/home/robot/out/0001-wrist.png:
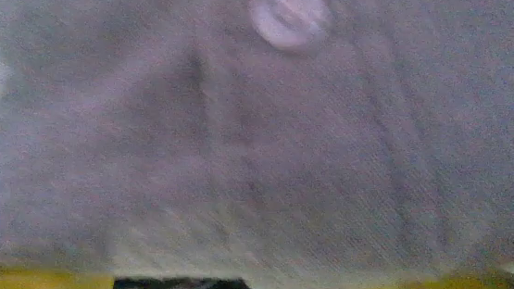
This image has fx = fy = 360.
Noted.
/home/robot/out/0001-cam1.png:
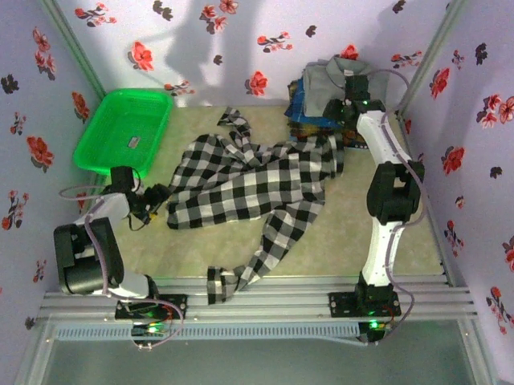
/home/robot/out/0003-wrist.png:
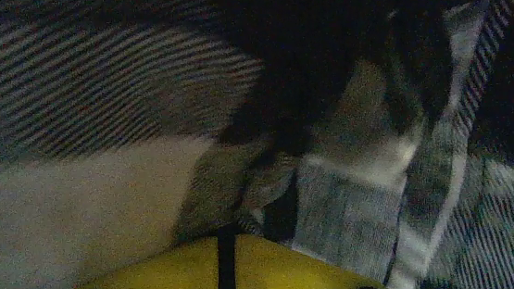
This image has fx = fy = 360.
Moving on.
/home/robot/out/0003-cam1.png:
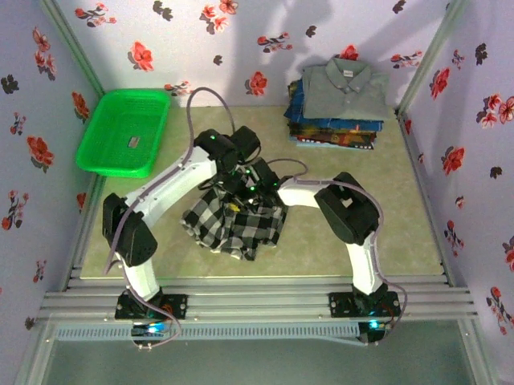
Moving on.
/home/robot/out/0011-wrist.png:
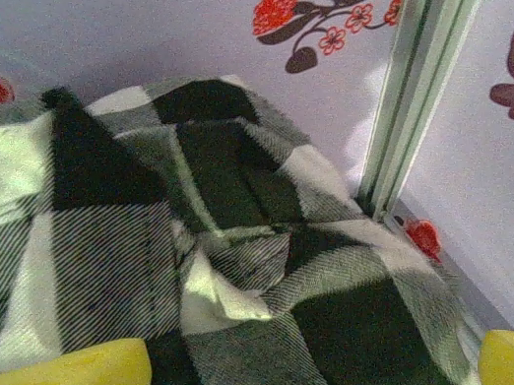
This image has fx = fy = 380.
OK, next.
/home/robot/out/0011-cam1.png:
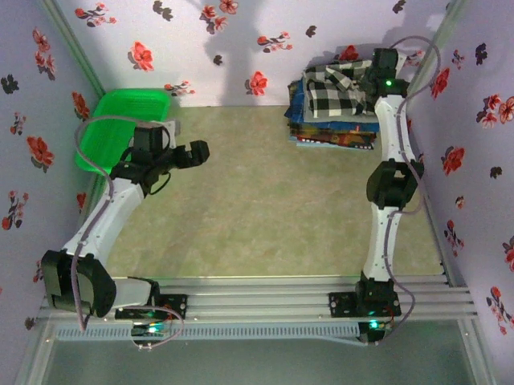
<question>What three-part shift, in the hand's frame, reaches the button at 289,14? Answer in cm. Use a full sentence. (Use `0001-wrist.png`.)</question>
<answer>For the tool tip to get to the button at 289,14, move it 1.1 cm right, 6.0 cm up and 0.1 cm back.</answer>
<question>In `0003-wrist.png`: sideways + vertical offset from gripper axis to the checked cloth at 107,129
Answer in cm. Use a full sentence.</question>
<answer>Pointing the fingers straight at the checked cloth at 107,129 calls for a shift of 2.0 cm left and 4.4 cm up.</answer>
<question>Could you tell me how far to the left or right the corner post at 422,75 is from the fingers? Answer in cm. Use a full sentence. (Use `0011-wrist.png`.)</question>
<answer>Measured sideways from the fingers, the position of the corner post at 422,75 is 8.5 cm right.</answer>
